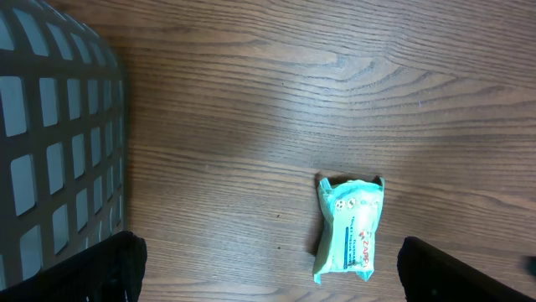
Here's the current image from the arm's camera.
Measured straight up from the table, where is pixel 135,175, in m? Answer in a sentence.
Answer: It's 0.000 m up.
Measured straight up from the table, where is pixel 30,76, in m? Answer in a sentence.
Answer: Its height is 0.152 m.
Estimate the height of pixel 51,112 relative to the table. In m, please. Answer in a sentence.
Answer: It's 0.139 m up.
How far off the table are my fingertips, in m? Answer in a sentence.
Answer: I'd estimate 0.201 m.
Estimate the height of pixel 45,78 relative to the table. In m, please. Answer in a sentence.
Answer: It's 0.141 m up.
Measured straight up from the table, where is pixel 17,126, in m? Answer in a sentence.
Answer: Its height is 0.164 m.
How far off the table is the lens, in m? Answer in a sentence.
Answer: The camera is at 0.284 m.
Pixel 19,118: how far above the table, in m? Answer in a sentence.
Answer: Its height is 0.162 m.
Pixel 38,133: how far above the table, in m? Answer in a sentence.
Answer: It's 0.151 m up.
